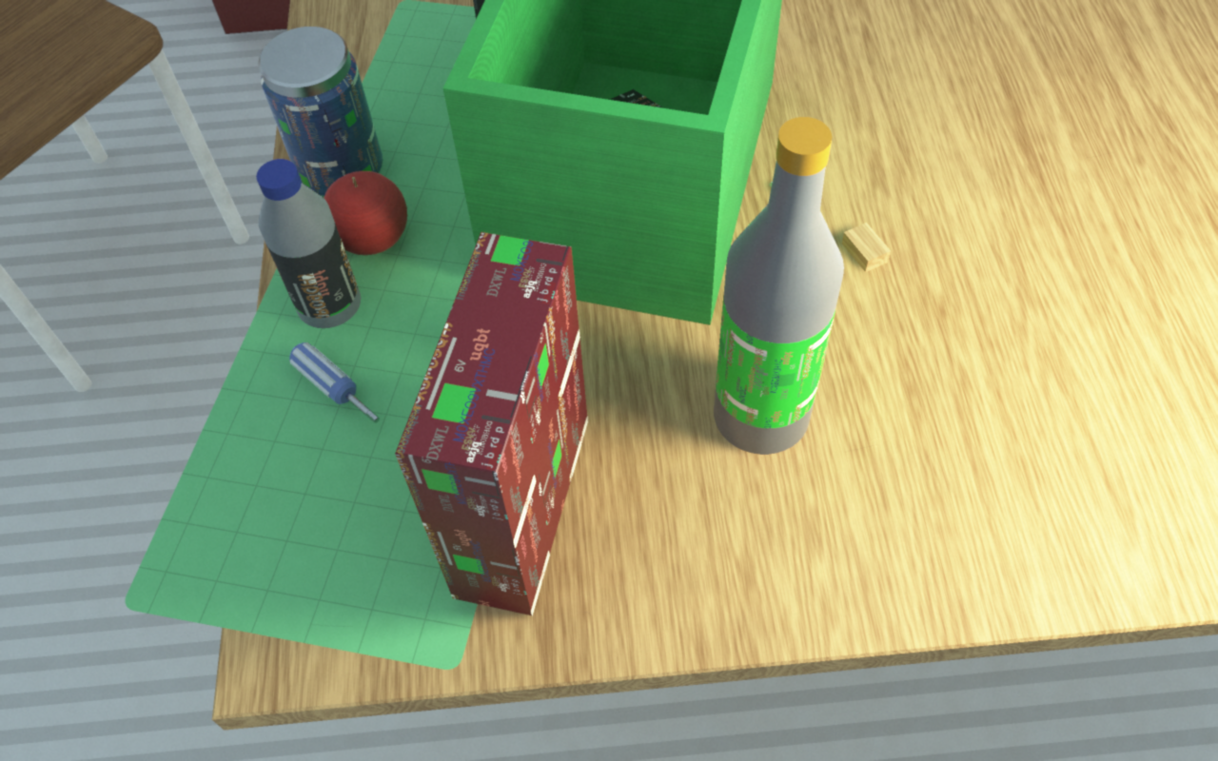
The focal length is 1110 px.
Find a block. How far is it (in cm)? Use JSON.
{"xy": [866, 247], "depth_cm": 94.8}
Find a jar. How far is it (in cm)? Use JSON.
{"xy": [319, 106], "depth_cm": 92.4}
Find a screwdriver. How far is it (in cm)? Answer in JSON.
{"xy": [327, 377], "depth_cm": 88.3}
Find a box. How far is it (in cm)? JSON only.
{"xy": [500, 422], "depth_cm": 63.0}
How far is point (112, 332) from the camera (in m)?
1.923
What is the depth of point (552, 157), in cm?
80.6
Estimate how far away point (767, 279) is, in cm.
69.4
